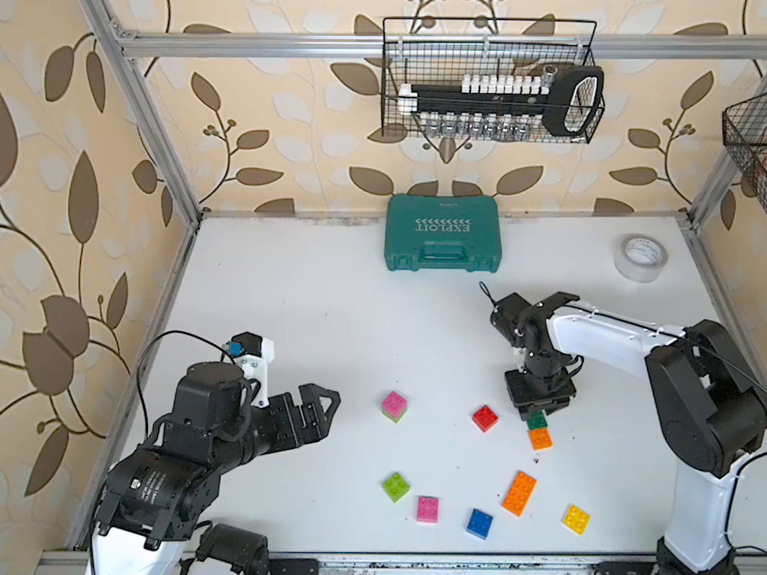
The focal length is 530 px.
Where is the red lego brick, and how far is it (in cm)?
(484, 417), 90.4 cm
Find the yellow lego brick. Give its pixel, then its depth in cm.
(576, 520), 81.2 cm
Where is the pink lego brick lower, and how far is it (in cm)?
(428, 507), 81.5 cm
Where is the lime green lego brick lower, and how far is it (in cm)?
(395, 486), 83.7 cm
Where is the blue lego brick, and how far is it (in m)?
(479, 522), 0.802 m
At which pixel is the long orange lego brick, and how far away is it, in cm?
(517, 497), 83.2 cm
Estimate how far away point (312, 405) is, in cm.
62.7
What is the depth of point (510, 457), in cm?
89.2
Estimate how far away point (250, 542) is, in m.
0.675
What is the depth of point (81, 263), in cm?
87.0
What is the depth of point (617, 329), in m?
0.609
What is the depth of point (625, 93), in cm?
102.3
